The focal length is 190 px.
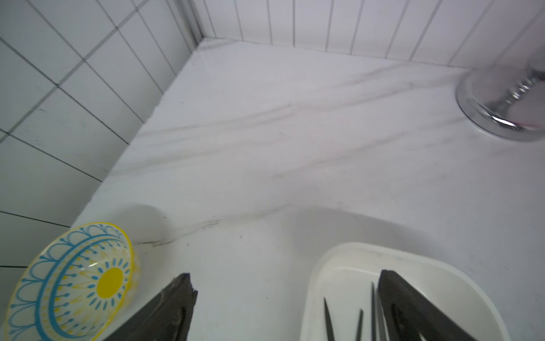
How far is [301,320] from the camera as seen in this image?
215mm

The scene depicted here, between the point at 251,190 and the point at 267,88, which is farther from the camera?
the point at 267,88

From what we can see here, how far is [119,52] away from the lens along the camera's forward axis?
14.38 inches

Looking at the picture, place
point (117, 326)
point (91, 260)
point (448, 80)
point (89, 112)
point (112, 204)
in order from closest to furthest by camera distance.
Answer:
point (117, 326) → point (91, 260) → point (112, 204) → point (89, 112) → point (448, 80)

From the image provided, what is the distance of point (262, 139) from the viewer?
32.4 centimetres

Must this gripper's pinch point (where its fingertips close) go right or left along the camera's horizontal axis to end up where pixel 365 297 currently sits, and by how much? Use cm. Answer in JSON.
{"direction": "right", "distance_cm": 10.1}

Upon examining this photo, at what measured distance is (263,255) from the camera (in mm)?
246

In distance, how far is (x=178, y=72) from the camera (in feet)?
1.640

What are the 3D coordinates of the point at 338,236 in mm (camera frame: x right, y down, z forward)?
(79, 82, 253)

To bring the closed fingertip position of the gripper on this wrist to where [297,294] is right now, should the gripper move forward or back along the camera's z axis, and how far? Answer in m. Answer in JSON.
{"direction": "forward", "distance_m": 0.130}

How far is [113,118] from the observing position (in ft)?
1.224

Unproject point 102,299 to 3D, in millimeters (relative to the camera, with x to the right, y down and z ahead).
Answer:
(-215, 147, 232)

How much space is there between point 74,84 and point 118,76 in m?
0.075

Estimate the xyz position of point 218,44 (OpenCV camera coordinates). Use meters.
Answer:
(-0.140, -0.276, 0.445)

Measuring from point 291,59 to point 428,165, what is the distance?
0.317m

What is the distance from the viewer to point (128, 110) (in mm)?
398

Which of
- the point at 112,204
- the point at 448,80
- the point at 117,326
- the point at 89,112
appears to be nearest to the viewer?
the point at 117,326

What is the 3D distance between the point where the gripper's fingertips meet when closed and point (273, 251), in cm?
15.9

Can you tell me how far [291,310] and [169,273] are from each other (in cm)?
15.6

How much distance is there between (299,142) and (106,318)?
328 mm

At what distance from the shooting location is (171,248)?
0.830 ft

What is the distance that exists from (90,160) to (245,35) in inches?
16.26

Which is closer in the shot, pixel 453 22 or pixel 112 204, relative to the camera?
pixel 112 204

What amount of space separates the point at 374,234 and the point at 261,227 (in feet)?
0.493

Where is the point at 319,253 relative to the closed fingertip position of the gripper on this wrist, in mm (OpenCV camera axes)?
(52, 49, 149)

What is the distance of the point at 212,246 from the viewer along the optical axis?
25.3 centimetres

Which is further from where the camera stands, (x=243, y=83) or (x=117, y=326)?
(x=243, y=83)
